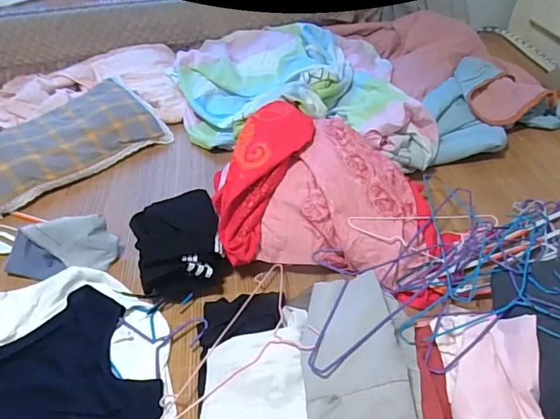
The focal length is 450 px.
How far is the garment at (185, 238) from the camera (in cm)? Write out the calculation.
Edges: (174, 196), (196, 295)
Physical span ≈ 21.1 cm
Apparent span = √((196 - 174)² + (295 - 196)²) = 101 px
Distance from the camera = focal length · physical span / apparent span = 450 · 21.1 / 101 = 94.0 cm
